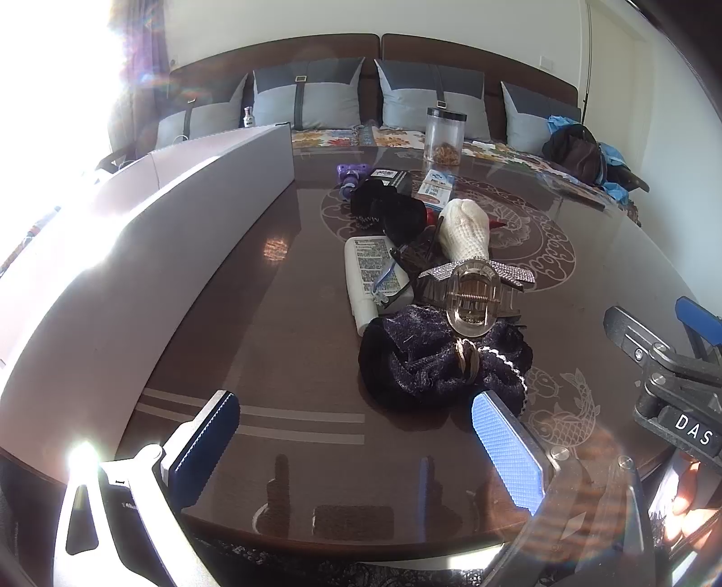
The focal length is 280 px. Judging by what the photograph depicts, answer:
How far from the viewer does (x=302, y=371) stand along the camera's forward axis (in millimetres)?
177

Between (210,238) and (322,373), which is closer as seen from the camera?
(322,373)

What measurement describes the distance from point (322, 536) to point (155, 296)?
0.192m

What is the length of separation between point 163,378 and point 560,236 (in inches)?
19.70

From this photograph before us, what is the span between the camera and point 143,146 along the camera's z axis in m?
1.084

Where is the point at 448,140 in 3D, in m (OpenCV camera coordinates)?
(0.196, -0.359, 0.471)

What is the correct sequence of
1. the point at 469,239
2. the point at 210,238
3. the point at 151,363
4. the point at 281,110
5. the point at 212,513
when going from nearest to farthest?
the point at 212,513
the point at 151,363
the point at 469,239
the point at 210,238
the point at 281,110

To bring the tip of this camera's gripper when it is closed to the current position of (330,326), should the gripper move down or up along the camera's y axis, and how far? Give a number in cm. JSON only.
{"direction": "up", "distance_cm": 2.5}

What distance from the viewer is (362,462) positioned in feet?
0.450

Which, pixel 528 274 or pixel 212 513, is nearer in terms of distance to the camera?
pixel 212 513

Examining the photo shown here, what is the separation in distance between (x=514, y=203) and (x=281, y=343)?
1.399 feet

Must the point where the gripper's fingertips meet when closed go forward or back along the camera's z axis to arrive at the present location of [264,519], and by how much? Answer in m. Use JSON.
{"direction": "back", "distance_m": 0.019}

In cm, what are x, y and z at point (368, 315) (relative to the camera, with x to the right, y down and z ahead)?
(1.0, 0.1, 18.8)

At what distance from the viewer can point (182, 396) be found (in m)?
0.160

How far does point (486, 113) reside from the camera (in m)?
1.080

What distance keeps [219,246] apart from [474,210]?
0.805ft

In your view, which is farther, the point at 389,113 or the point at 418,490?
the point at 389,113

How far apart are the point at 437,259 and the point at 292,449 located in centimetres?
20.4

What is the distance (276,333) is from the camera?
0.199 metres

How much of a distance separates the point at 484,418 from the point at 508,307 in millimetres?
107

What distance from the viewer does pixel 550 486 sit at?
5.2cm

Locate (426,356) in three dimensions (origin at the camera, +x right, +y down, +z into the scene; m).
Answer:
(0.040, 0.023, 0.148)

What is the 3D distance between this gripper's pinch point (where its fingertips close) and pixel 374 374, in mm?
29

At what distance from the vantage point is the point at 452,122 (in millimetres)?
436

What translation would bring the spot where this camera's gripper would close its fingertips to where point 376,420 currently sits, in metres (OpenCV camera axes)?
(0.014, 0.028, 0.024)

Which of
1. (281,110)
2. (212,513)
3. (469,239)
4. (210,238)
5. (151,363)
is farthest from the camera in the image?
(281,110)

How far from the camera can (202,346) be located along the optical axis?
189 millimetres
